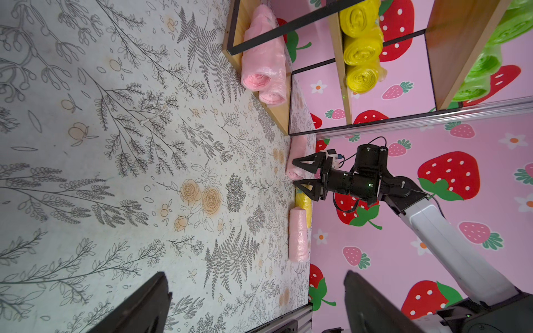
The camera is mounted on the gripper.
Seen from the camera, which direction should I sweep my arm to get from the yellow roll at pixel x=363, y=49 over to the pink trash-bag roll at pixel x=263, y=59: left or right?

left

Picture this frame reflected across its vertical center line. On which side of the pink trash-bag roll at pixel x=263, y=59, left or right, does the yellow roll at pixel x=363, y=49 land?

left

Sweeping upward from the bottom border of the picture, would the pink trash-bag roll at pixel x=263, y=59 be reached before the pale pink roll at pixel x=298, y=250?

no

